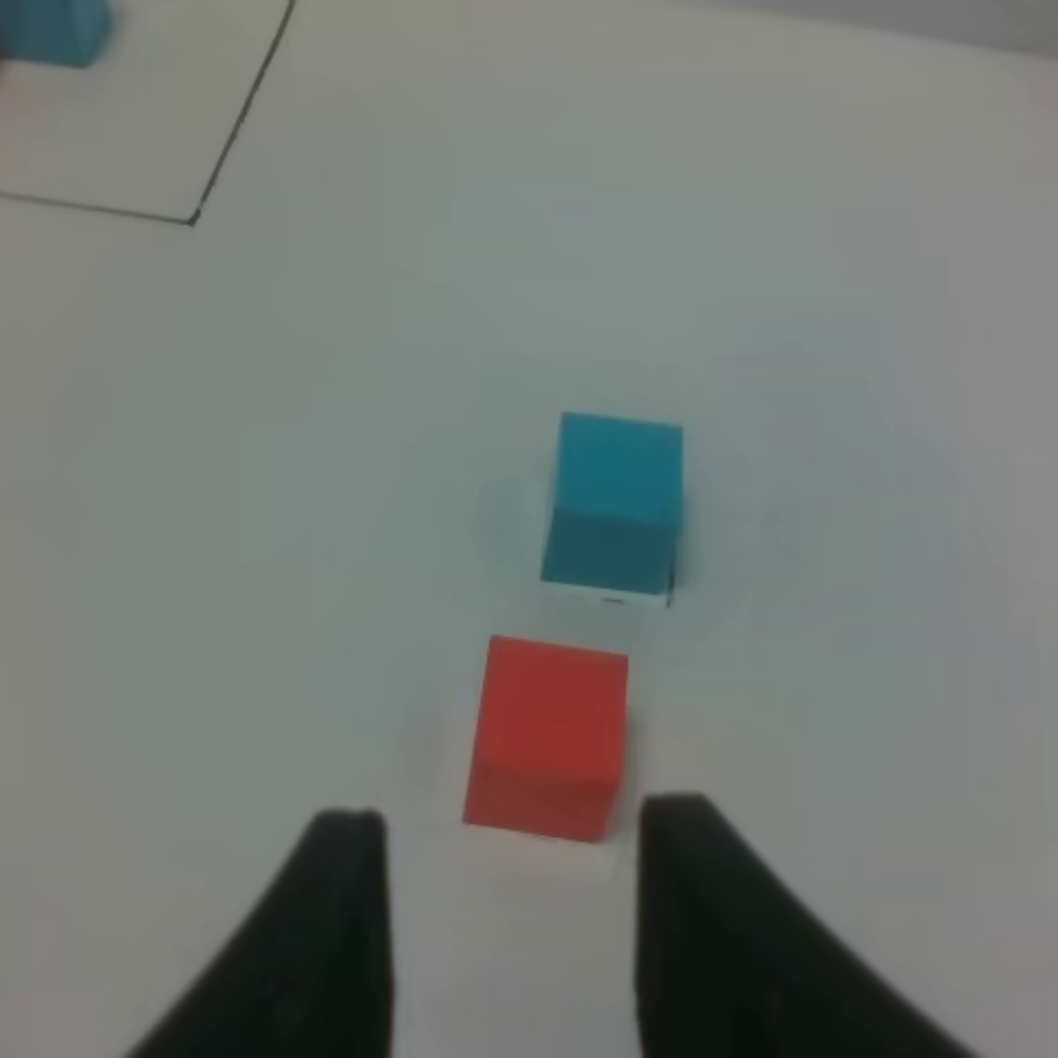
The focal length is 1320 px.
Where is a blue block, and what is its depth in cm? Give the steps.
Position in the image: (616, 523)
Endpoints: (607, 589), (628, 422)
Size in the image = sqrt((628 - 607)^2 + (589 - 422)^2) = 168 px
Physical size: about 5.3 cm
Depth = focal length * physical size / size in the image = 1320 * 5.3 / 168 = 41.6 cm
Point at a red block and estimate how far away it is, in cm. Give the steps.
Position in the image: (547, 759)
Endpoints: (537, 831), (565, 646)
Size in the image = sqrt((565 - 537)^2 + (831 - 646)^2) = 187 px
Physical size: about 5.1 cm
Depth = focal length * physical size / size in the image = 1320 * 5.1 / 187 = 36.0 cm
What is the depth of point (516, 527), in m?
0.437
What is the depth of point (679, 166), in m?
0.567
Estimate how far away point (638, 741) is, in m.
0.388
